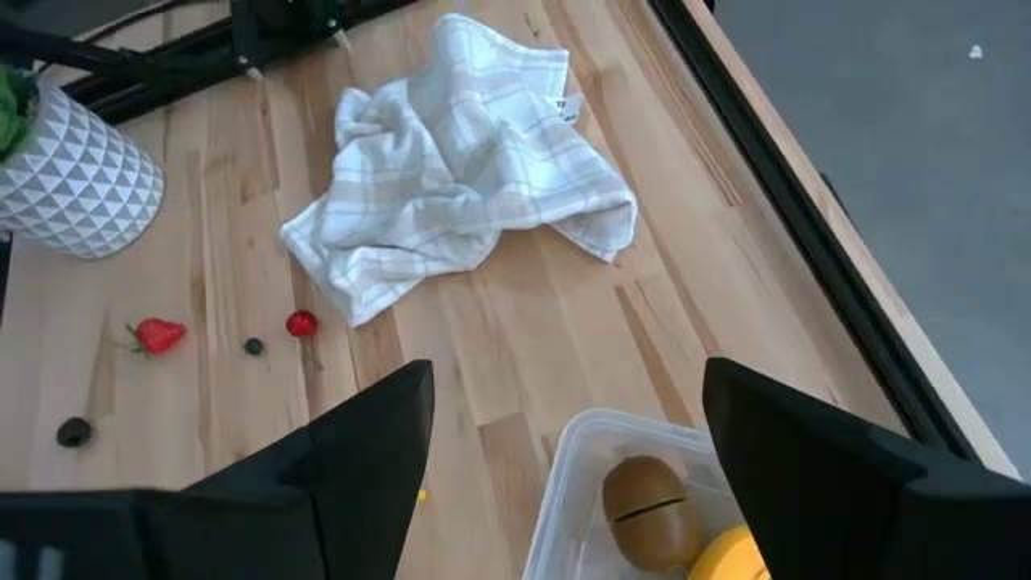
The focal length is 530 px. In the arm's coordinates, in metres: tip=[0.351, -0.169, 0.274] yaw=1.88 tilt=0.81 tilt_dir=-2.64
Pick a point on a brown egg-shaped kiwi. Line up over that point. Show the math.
Brown egg-shaped kiwi: pixel (641, 484)
Spot straight below the gripper: (617, 479)
Gap right in the picture: about 0.014 m
Gap up in the picture: about -0.002 m
Picture right, in the arm's axes = (cos(yaw), sin(yaw)) = (cos(1.88), sin(1.88)) = (-0.304, 0.953)
Picture up, in the arm's axes = (-sin(yaw), cos(yaw)) = (-0.953, -0.304)
Move = gap right * picture right + gap up * picture up = 0.014 * (-0.304, 0.953) + (-0.002) * (-0.953, -0.304) = (-0.002, 0.014) m
New position = tip + move = (0.351, -0.169) + (-0.002, 0.014) = (0.349, -0.155) m
Length of the move = sqrt((-0.002)^2 + 0.014^2) = 0.014 m
Lined up already (within 0.02 m)? 0.014 < 0.02, so yes
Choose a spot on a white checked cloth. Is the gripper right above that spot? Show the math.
White checked cloth: pixel (463, 163)
Spot straight below the gripper: (617, 479)
Gap right in the picture: about -0.108 m
Gap up in the picture: about 0.248 m
Picture right, in the arm's axes = (cos(yaw), sin(yaw)) = (cos(1.88), sin(1.88)) = (-0.304, 0.953)
Picture up, in the arm's axes = (-sin(yaw), cos(yaw)) = (-0.953, -0.304)
Move = gap right * picture right + gap up * picture up = -0.108 * (-0.304, 0.953) + 0.248 * (-0.953, -0.304) = (-0.204, -0.178) m
New position = tip + move = (0.351, -0.169) + (-0.204, -0.178) = (0.147, -0.347) m
Length of the move = sqrt((-0.204)^2 + (-0.178)^2) = 0.271 m
Lined up (within 0.02 m)? 0.271 >= 0.02, so no
